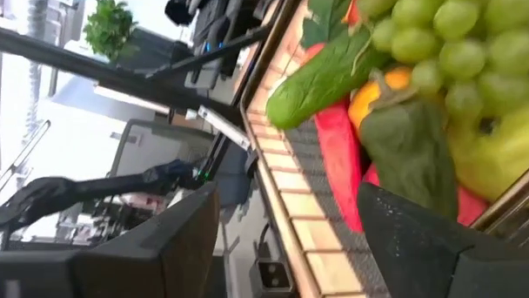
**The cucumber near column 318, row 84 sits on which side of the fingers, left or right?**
I'd say right.

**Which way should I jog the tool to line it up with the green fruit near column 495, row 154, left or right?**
That's right.

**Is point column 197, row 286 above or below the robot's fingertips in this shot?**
In the shot, point column 197, row 286 is below the robot's fingertips.

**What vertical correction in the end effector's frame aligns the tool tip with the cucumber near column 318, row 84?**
Move 0.026 m up.

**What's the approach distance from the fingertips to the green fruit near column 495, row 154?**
It's 0.042 m.

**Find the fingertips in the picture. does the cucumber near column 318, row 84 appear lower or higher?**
In the picture, the cucumber near column 318, row 84 appears higher than the fingertips.

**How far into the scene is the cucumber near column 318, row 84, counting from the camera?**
Somewhere near 0.188 m.

